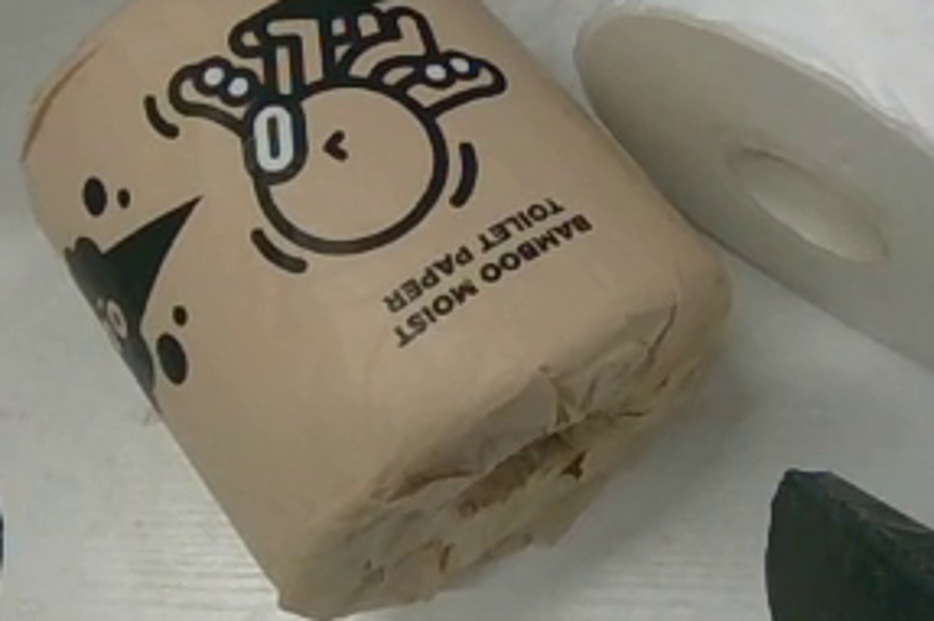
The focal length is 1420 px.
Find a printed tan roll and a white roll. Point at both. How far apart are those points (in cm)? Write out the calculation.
Printed tan roll: pixel (401, 287), depth: about 24.2 cm
White roll: pixel (929, 47), depth: about 22.6 cm
Difference in the image plane: about 9.3 cm
Depth difference = 24.2 - 22.6 = 1.6 cm
Total distance = sqrt(difference in the image plane^2 + depth difference^2) = sqrt(9.3^2 + 1.6^2) = 9.4 cm
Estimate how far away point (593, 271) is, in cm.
24.4
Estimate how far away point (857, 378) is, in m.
0.320
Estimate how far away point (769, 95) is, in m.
0.246
